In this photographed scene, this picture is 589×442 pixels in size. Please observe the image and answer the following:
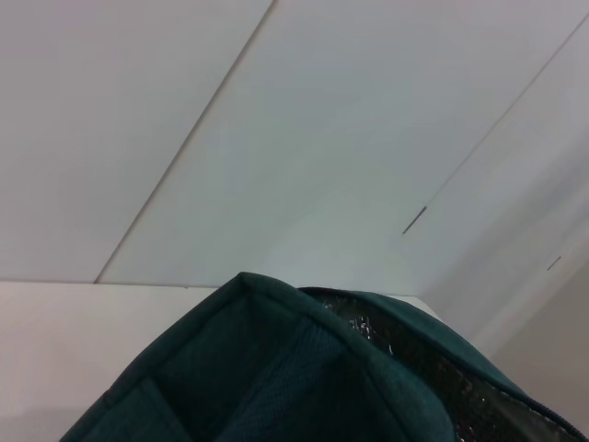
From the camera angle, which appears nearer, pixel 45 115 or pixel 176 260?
pixel 45 115

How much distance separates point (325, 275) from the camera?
2.083 feet

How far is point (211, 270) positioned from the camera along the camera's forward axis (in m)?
0.49

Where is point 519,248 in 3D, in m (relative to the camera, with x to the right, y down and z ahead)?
(0.413, 0.044, 1.011)

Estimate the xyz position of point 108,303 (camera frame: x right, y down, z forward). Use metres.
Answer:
(-0.132, 0.058, 0.412)

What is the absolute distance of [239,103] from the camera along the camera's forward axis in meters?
0.38

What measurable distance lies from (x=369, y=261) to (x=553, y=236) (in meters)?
0.59

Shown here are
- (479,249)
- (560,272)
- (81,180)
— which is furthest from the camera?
(560,272)

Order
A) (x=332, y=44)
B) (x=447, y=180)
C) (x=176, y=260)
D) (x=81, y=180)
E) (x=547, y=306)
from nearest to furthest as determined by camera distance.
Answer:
1. (x=81, y=180)
2. (x=332, y=44)
3. (x=176, y=260)
4. (x=447, y=180)
5. (x=547, y=306)

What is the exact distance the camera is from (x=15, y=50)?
0.887 ft

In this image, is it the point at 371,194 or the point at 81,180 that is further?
the point at 371,194

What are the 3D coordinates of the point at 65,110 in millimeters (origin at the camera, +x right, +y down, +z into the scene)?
(-121, -62, 307)

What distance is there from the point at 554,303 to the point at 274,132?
1.40 m

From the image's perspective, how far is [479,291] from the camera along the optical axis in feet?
3.45

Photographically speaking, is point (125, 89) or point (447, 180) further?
point (447, 180)

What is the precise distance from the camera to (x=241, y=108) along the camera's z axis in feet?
1.25

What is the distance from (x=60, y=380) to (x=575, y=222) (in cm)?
106.4

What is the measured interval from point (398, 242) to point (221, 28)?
421 millimetres

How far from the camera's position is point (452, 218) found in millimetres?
736

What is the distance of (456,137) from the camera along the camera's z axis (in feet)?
1.94

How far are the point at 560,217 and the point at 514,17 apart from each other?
641mm

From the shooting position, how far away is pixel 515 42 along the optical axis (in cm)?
53.1
